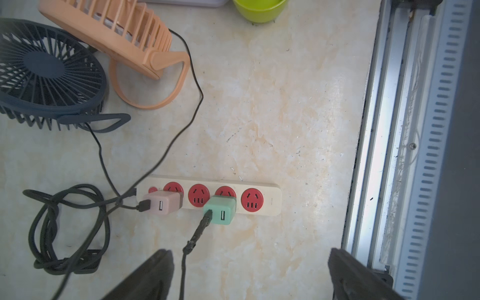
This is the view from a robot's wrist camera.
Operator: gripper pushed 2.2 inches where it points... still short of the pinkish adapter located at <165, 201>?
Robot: Yes
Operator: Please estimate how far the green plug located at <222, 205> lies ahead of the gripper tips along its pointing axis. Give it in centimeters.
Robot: 12 centimeters
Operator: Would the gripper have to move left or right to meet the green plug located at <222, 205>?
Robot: Left
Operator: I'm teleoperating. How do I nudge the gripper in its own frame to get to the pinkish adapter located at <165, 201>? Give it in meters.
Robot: Left 0.11 meters, then down 0.07 meters, then forward 0.12 meters
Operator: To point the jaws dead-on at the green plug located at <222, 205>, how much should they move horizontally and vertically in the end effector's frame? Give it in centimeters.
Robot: Left 3 centimeters, then down 7 centimeters
